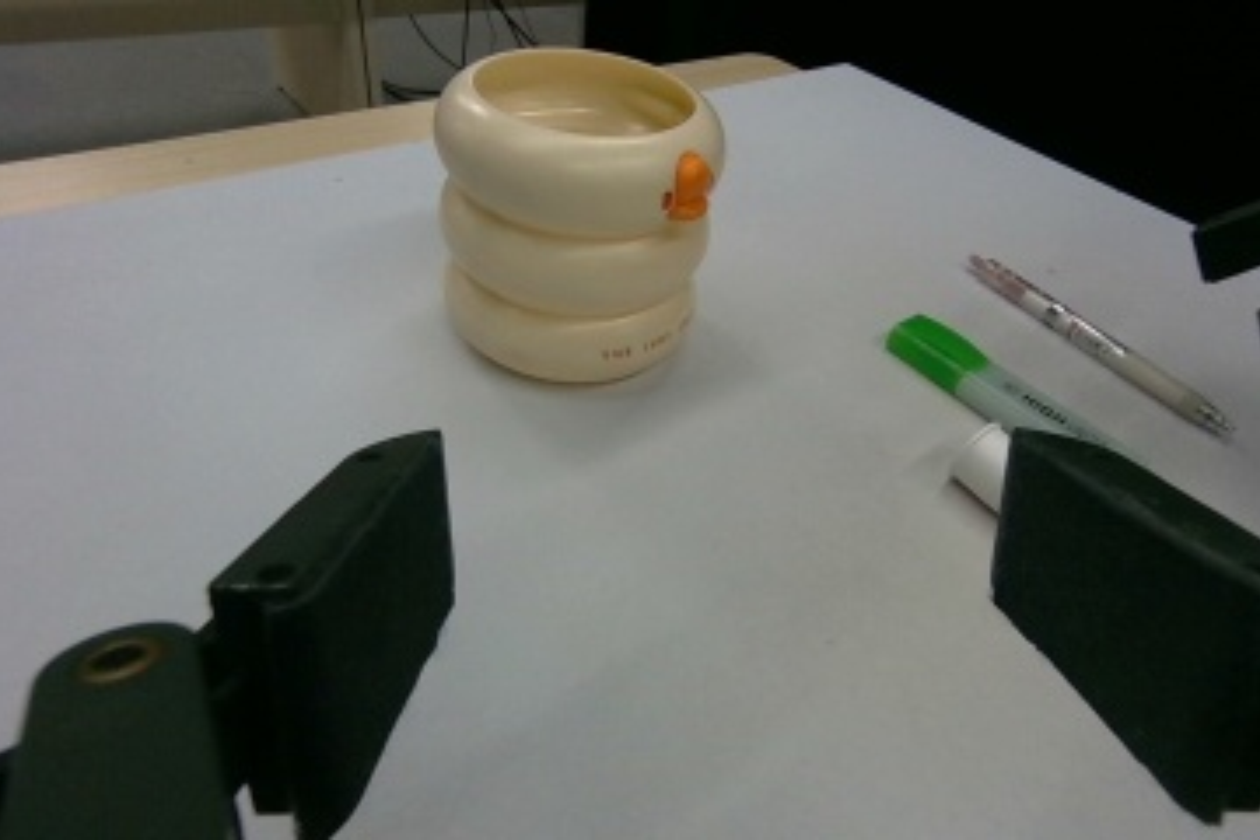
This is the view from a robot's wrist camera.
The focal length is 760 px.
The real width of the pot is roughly 9.4 centimeters.
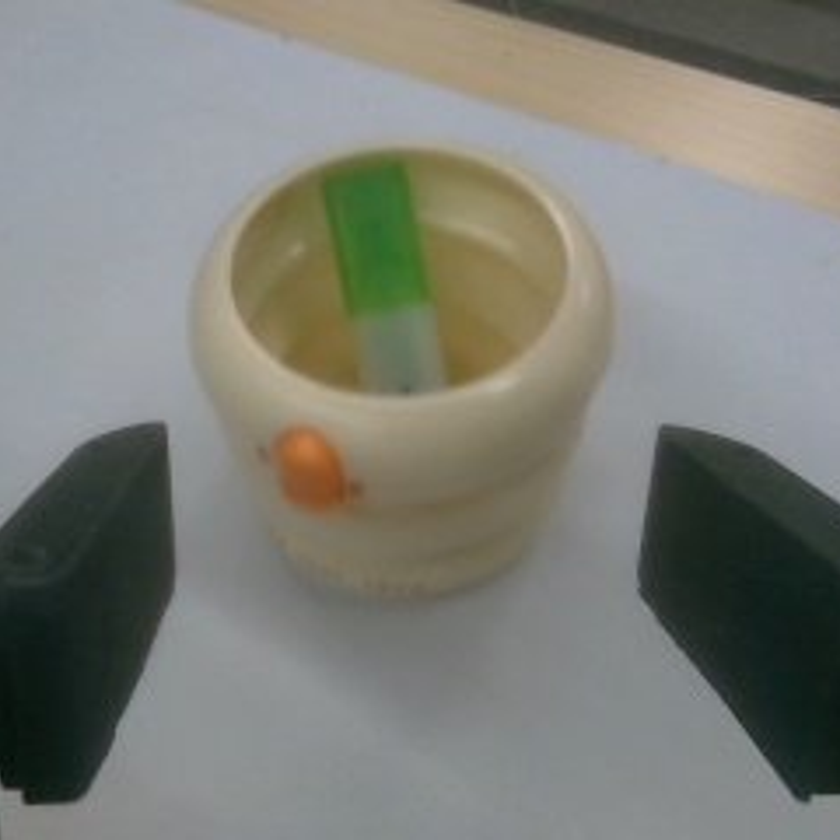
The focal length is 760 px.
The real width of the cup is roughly 9.2 centimeters.
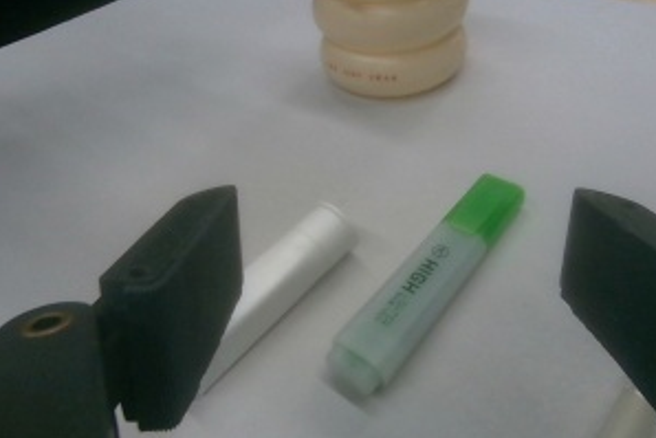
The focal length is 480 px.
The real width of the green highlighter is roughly 2.3 centimeters.
